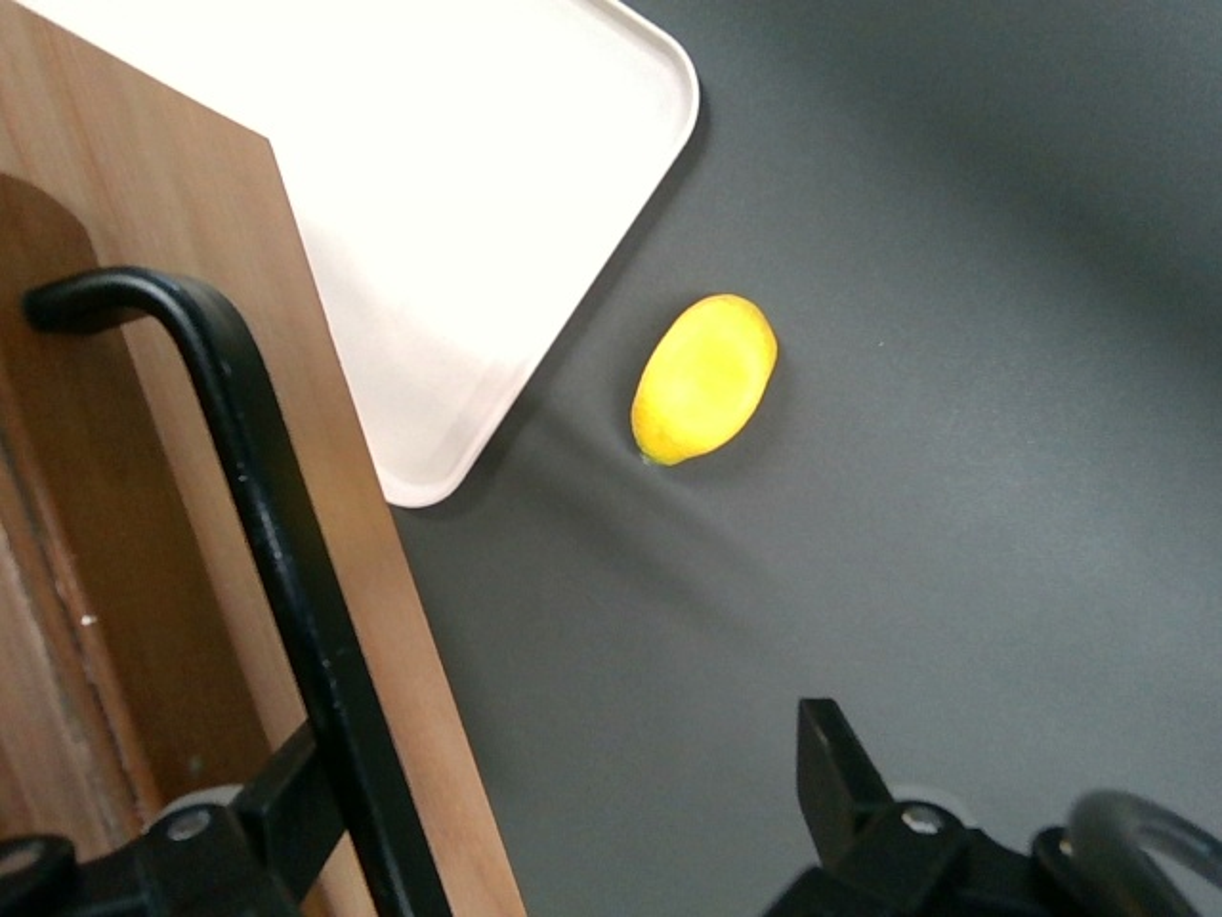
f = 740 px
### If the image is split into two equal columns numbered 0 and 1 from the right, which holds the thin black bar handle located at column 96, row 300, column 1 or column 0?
Column 1.

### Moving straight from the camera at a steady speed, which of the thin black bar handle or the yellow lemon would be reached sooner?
The thin black bar handle.

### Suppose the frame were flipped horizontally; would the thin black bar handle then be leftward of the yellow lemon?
No.

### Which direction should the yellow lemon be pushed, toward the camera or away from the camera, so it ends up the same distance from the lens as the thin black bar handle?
Toward the camera.

